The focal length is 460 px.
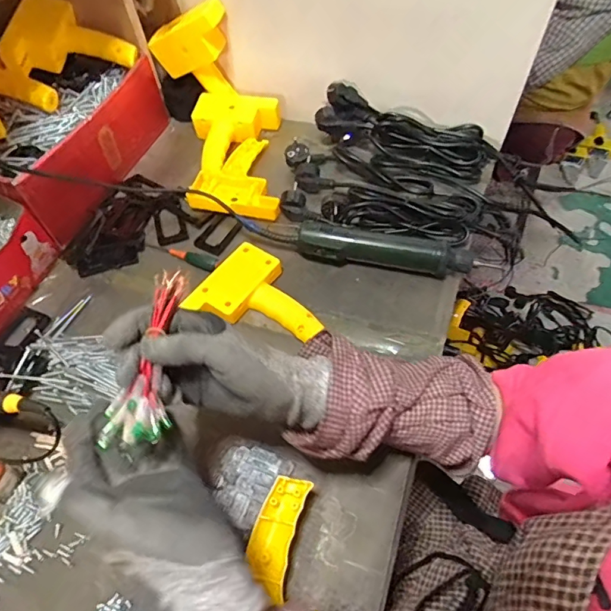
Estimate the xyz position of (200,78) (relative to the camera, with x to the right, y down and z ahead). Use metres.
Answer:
(-0.164, -0.355, 0.720)

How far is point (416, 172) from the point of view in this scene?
0.655 meters

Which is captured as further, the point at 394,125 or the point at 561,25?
the point at 561,25

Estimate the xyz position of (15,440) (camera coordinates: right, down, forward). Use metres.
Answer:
(-0.307, 0.143, 0.478)

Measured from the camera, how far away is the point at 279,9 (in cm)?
63.4

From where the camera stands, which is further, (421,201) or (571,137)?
(571,137)

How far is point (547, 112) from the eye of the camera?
1.093 metres

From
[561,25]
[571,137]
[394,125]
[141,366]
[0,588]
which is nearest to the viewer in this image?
[141,366]

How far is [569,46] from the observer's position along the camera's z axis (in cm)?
98.5

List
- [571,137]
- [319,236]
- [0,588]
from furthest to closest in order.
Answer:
[571,137] > [319,236] > [0,588]

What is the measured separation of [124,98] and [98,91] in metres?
0.035

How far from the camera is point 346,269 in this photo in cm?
57.8

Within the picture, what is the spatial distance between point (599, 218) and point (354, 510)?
1591 millimetres

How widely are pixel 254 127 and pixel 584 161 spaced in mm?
1467

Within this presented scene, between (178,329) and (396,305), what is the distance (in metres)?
0.293

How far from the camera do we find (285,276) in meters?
0.578

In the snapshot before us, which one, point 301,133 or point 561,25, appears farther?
point 561,25

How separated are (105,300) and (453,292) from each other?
43.1cm

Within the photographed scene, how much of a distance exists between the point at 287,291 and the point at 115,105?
0.363 m

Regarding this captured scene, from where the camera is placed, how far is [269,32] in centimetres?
66.7

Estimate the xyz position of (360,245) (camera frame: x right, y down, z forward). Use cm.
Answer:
(6.7, -7.3, 56.0)

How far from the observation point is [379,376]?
1.189 ft

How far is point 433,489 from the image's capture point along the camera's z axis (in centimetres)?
61.7
